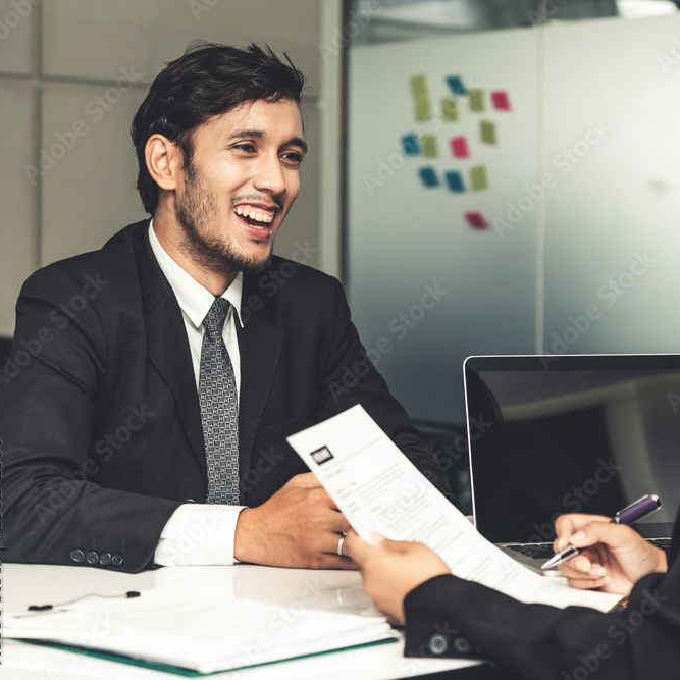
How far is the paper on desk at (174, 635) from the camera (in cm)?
99.4
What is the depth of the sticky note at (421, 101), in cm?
402.0
